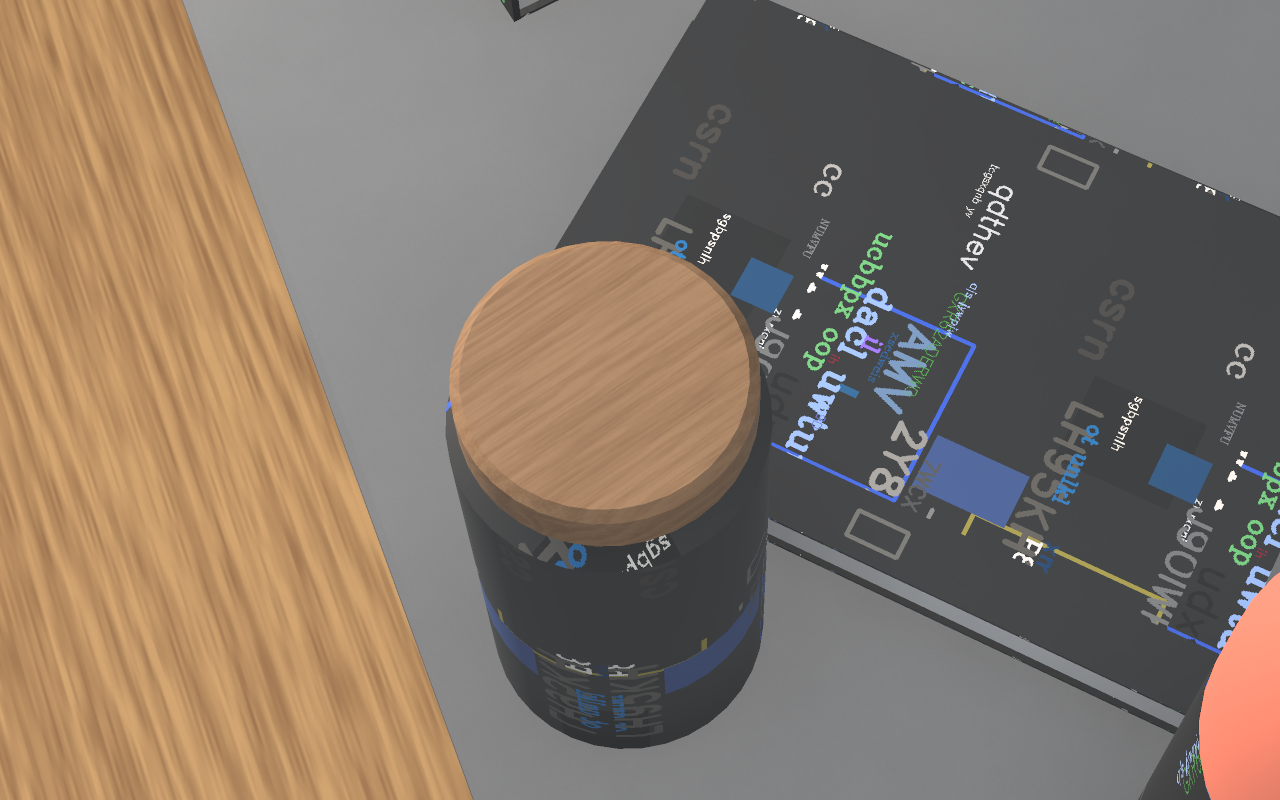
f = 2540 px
Q1. Width across the jar, please. [m] Just the number.
A1. 0.06

Q2. Give the depth of the jar relative to the camera. [m] Just the number.
A2. 0.45

